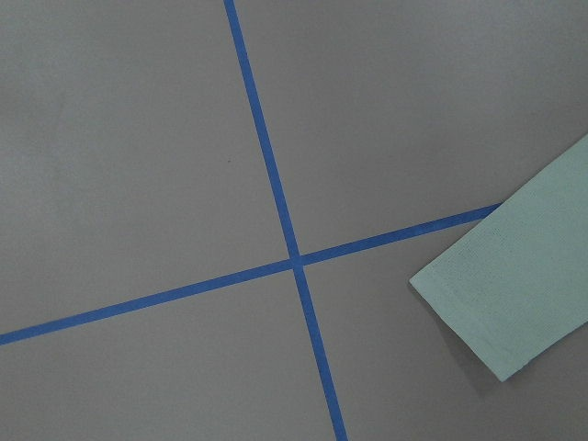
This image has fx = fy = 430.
(1) need distance the point at (133, 424) to the point at (401, 156)
Give it in centimetres. No need to be exact. Digits only.
Solution: 36
(2) Let me know the depth of the point at (441, 84). Give it in centimetres. No need to be exact. Digits only.
Solution: 42
(3) Depth to the point at (293, 384), please. Give it in centimetres. No need to be exact. Digits only.
Solution: 39
(4) Give the depth of the point at (401, 156) relative to the camera. Give it in centimetres. No need to be exact. Digits only.
Solution: 41
